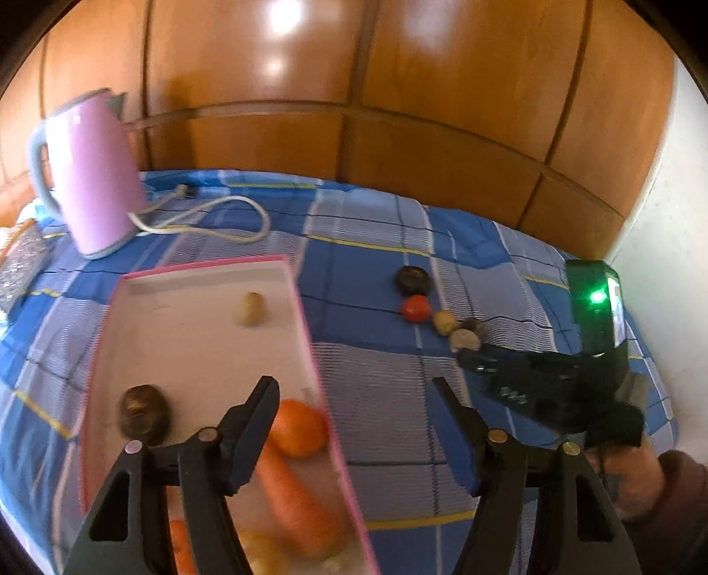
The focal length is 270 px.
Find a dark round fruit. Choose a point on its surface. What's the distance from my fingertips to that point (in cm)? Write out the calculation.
Where the fingertips would meet: at (350, 378), depth: about 13.1 cm
Dark round fruit: at (411, 278), depth: about 29.8 cm
Forward = object depth - fingertip depth = 29.8 - 13.1 = 16.7 cm
Right of the fingertips: about 6.8 cm
Down from the fingertips: about -6.8 cm
Straight-line distance = sqrt(forward^2 + right^2 + down^2) = sqrt(16.7^2 + 6.8^2 + (-6.8)^2) = 19.3 cm
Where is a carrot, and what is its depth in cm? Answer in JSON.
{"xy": [313, 530], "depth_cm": 11.3}
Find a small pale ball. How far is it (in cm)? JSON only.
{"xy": [463, 338], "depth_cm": 25.2}
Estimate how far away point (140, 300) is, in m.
0.23
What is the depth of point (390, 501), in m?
0.15
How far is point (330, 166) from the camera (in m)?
0.42
